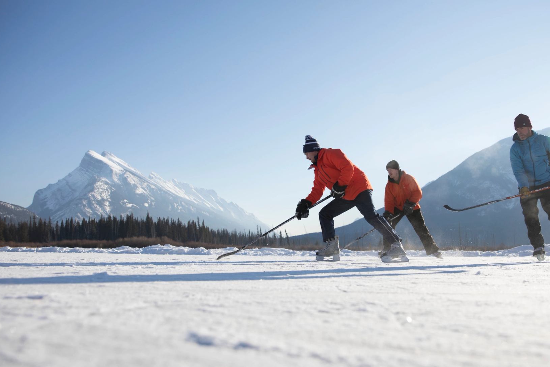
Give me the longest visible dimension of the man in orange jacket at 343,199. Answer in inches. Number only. 67.7
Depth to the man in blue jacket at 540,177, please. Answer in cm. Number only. 468.8
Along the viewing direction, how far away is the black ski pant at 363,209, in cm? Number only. 476.4
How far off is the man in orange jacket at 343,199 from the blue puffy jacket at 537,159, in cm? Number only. 229.0
